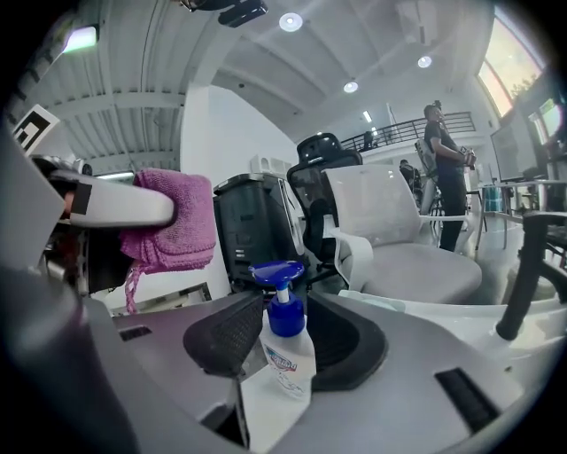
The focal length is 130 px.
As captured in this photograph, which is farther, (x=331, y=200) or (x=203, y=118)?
(x=203, y=118)

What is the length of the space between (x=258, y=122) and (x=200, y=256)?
11.139 feet

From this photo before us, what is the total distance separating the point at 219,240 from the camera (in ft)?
3.77

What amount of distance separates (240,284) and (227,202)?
711 mm

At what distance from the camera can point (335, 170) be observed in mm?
649

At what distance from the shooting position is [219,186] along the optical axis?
1.00 meters

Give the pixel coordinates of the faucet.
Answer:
(522, 275)

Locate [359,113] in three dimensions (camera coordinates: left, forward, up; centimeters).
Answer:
(-334.6, 444.4, 498.9)

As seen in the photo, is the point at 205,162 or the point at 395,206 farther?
the point at 205,162

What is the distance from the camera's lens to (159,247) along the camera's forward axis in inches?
3.32

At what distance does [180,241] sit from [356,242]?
341mm

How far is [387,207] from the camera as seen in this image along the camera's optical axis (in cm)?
57.6

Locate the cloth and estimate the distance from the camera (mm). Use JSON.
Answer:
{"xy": [192, 225], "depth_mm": 105}

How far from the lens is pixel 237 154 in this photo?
2.17 metres

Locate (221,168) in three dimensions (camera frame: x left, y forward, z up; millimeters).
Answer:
(996, 1920, 910)

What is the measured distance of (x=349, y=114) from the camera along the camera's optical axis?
4.57 meters

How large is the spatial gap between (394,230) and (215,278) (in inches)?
53.66

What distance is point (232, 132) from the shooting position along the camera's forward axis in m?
2.08

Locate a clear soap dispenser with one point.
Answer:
[286, 350]
